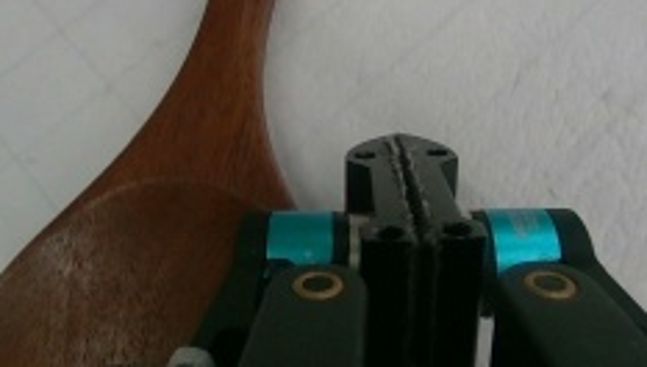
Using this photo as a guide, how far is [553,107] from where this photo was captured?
0.389 feet

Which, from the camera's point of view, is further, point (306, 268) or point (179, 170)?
point (179, 170)

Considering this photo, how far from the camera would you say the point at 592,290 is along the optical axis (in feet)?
0.215

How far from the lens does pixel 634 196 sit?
111 millimetres

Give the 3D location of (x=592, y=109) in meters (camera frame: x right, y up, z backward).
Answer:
(0.053, 0.015, -0.118)

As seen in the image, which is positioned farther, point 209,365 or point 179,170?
point 179,170

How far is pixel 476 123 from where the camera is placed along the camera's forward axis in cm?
11.9

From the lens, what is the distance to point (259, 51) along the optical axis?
10.5 centimetres

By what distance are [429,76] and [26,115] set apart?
3.34 inches

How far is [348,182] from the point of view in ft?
0.304

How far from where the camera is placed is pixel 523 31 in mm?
125

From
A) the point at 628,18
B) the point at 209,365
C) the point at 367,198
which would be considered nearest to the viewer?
the point at 209,365

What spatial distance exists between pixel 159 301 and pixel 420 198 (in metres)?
0.044

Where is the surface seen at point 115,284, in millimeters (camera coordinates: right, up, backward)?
(-33, -16, -95)

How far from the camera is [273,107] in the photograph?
0.405 feet

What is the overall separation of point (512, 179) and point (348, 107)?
0.115 feet

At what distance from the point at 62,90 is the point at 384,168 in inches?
3.08

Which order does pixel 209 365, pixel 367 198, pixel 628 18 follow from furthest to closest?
pixel 628 18 → pixel 367 198 → pixel 209 365

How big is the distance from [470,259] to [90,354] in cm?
5.9

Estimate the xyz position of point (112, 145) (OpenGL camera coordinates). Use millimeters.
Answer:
(-43, 8, -124)

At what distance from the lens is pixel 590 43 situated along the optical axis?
12.3 cm

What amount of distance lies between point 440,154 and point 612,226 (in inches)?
1.59

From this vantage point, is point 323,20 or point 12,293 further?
point 323,20
